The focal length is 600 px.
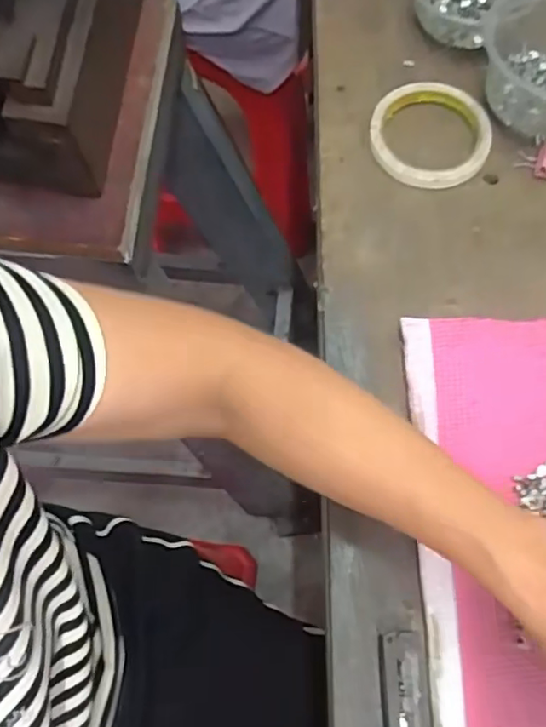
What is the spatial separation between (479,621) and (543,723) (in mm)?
68

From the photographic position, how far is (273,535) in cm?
106.5

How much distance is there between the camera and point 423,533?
0.300 m

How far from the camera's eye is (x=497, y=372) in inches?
16.27

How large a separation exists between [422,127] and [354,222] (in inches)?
4.13

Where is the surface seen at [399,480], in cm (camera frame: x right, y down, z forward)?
(6.8, 6.4, 29.9)

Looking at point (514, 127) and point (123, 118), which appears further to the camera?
point (123, 118)

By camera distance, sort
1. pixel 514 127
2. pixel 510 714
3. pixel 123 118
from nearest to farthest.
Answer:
pixel 510 714 < pixel 514 127 < pixel 123 118

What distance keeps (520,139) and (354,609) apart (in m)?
0.395

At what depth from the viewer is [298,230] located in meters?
1.255

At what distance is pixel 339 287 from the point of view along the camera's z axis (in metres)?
0.470

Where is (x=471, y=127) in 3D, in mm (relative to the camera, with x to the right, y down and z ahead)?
(167, -184, 513)

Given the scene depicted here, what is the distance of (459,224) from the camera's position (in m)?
0.483

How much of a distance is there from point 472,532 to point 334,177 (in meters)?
0.323

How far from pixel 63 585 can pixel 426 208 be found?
0.379 metres

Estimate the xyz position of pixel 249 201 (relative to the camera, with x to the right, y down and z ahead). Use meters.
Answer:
(-0.022, -0.213, 0.907)

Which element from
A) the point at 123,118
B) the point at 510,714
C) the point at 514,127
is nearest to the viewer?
the point at 510,714

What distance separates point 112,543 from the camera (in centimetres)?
54.7

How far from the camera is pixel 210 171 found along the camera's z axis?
2.705 ft

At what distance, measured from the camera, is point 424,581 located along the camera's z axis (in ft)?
1.164

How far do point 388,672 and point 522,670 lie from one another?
85 mm

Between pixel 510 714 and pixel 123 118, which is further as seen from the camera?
pixel 123 118
